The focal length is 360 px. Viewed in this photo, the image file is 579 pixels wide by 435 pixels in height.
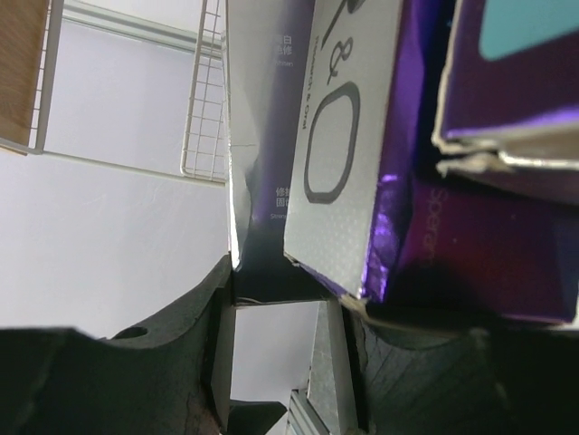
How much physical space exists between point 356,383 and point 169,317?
47mm

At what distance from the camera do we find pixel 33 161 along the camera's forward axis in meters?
0.64

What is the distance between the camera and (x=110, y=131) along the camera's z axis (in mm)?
676

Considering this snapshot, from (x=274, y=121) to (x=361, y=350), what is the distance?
0.08m

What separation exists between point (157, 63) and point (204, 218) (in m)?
0.32

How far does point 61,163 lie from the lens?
65.4 centimetres

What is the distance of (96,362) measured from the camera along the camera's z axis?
4.0cm

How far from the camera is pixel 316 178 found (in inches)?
3.05

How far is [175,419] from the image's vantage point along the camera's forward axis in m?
0.06

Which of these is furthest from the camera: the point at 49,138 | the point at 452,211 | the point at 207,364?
the point at 49,138

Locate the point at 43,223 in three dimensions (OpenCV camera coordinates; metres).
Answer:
(-0.454, 0.009, 0.652)

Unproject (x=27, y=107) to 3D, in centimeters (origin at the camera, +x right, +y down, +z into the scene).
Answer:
(-15.5, -6.6, 20.8)

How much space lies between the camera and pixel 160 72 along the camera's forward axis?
0.70 metres

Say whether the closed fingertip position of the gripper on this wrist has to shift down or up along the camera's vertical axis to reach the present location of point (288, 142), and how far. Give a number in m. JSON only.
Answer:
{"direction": "up", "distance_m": 0.047}

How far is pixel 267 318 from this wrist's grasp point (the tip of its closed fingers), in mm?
683

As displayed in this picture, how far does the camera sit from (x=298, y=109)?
0.400ft

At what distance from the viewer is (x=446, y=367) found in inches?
1.67

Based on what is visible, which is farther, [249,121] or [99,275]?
[99,275]

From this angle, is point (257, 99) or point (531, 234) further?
point (257, 99)

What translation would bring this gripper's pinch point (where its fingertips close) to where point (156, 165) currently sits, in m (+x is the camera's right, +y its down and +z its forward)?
(-0.260, -0.127, 0.557)

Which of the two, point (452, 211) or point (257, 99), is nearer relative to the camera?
point (452, 211)

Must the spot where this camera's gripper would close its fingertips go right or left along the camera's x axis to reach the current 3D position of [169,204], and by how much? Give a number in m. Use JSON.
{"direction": "left", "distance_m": 0.238}

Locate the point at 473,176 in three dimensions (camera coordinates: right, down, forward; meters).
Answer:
(0.025, -0.006, 0.047)

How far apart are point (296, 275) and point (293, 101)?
0.06 metres

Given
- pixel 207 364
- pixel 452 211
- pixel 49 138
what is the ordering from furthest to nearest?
pixel 49 138 → pixel 207 364 → pixel 452 211

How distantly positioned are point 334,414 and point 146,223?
509mm

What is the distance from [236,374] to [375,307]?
82.2cm
